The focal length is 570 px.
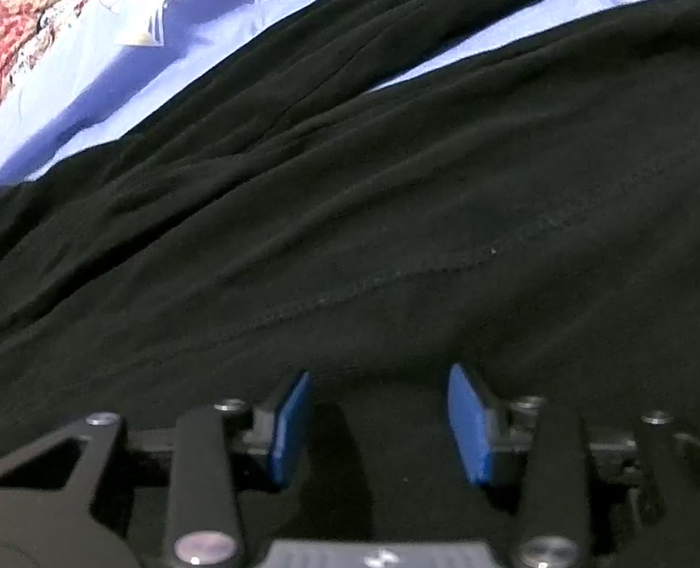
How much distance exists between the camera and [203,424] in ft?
0.299

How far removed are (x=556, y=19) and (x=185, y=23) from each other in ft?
1.543

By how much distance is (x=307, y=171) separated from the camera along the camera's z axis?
0.808 feet

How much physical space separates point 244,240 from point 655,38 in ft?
0.617

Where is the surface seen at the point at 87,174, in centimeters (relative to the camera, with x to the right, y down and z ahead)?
(-22.8, -9.1, 46.1)

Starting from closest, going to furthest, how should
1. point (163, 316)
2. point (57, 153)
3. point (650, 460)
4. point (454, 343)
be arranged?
point (650, 460) → point (454, 343) → point (163, 316) → point (57, 153)

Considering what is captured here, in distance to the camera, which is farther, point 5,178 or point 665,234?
point 5,178

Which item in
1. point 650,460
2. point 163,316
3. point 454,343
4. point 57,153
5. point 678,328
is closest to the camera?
point 650,460

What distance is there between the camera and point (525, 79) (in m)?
0.207

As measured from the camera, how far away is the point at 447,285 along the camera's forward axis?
17.5 cm

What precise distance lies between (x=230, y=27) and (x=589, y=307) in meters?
0.537

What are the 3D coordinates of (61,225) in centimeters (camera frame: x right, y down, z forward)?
(-23.0, -4.3, 42.2)

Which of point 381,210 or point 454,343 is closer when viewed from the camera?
point 454,343

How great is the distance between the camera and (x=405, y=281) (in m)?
0.185

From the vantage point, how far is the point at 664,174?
15.3 cm

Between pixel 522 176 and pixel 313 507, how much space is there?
124 millimetres

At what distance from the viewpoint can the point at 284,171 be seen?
9.95 inches

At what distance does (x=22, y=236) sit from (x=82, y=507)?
476 mm

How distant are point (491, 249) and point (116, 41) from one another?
2.001 ft

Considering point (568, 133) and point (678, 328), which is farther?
point (568, 133)

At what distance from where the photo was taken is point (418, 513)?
128 millimetres

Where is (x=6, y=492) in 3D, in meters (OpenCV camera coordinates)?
(-0.045, 0.028, 0.063)

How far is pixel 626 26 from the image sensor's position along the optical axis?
0.614ft
